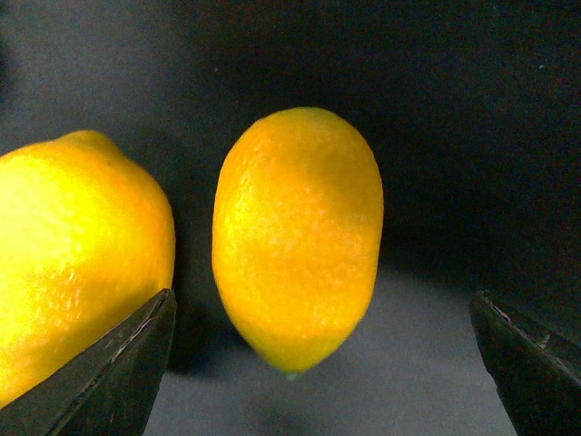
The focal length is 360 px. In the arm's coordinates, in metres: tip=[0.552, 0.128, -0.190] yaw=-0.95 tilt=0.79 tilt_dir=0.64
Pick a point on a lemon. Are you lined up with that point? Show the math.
Lemon: pixel (298, 236)
Going straight down, the gripper lands at: (318, 303)
Error right in the image: about -0.006 m
Error up in the image: about 0.016 m
Image right, in the arm's axes = (cos(yaw), sin(yaw)) = (cos(-0.95), sin(-0.95)) = (0.582, -0.813)
Image up, in the arm's axes = (-sin(yaw), cos(yaw)) = (0.813, 0.582)
Move = error right * image right + error up * image up = -0.006 * (0.582, -0.813) + 0.016 * (0.813, 0.582) = (0.010, 0.014) m
New position = tip + move = (0.552, 0.128) + (0.010, 0.014) = (0.562, 0.142) m
Length of the move = sqrt(0.010^2 + 0.014^2) = 0.017 m
Lined up (within 0.02 m)? 0.017 < 0.02, so yes
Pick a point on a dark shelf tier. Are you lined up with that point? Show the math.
Dark shelf tier: pixel (454, 109)
Going straight down, the gripper lands at: (318, 303)
Error right in the image: about 0.057 m
Error up in the image: about 0.078 m
Image right, in the arm's axes = (cos(yaw), sin(yaw)) = (cos(-0.95), sin(-0.95)) = (0.582, -0.813)
Image up, in the arm's axes = (-sin(yaw), cos(yaw)) = (0.813, 0.582)
Move = error right * image right + error up * image up = 0.057 * (0.582, -0.813) + 0.078 * (0.813, 0.582) = (0.097, -0.001) m
New position = tip + move = (0.552, 0.128) + (0.097, -0.001) = (0.649, 0.127) m
Length of the move = sqrt(0.097^2 + (-0.001)^2) = 0.097 m
Lined up (within 0.02 m)? 0.097 >= 0.02, so no
